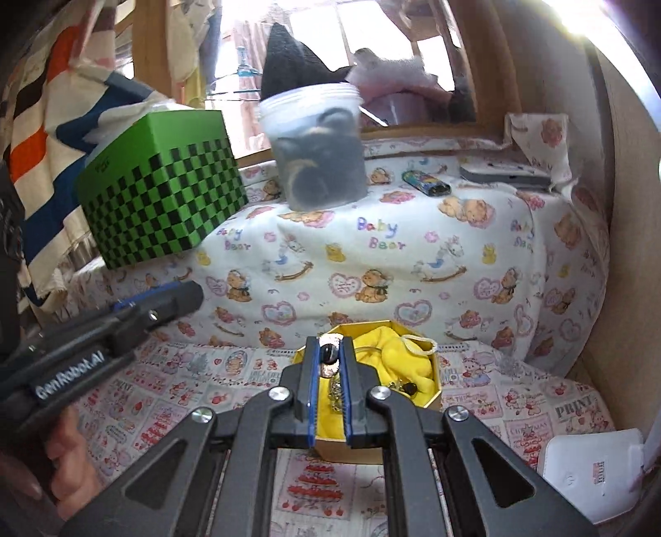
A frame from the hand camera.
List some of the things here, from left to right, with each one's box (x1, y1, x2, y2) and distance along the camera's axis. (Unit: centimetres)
1. green checkered box: [77, 110, 247, 269]; 16.8 cm
2. clear plastic bucket: [259, 83, 367, 212]; 17.3 cm
3. yellow octagonal box: [292, 320, 442, 464]; 13.9 cm
4. yellow drawstring pouch: [317, 326, 437, 440]; 18.9 cm

